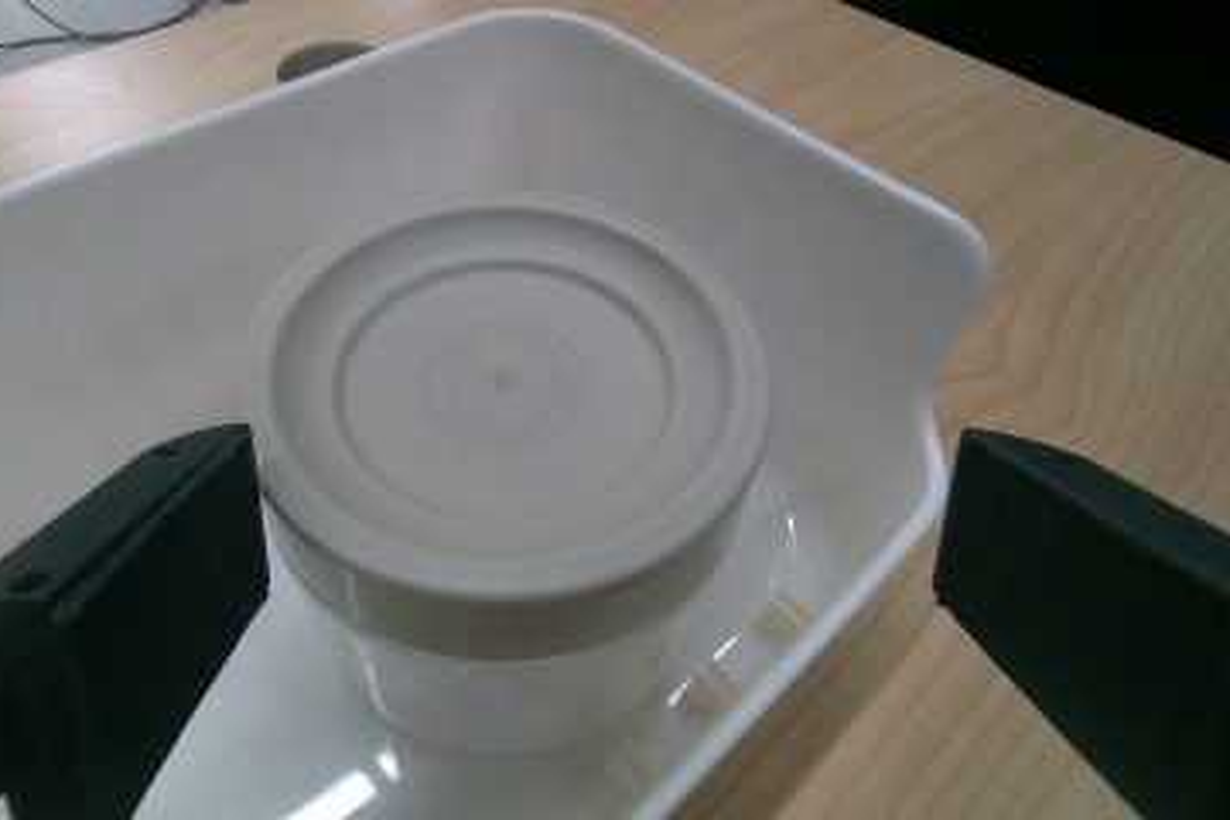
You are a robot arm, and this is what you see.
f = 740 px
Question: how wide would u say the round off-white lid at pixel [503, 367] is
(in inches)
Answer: 2.9 in.

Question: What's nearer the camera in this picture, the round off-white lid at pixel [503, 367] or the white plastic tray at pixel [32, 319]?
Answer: The round off-white lid.

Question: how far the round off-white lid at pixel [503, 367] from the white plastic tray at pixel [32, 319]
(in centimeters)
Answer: 9.7 cm.

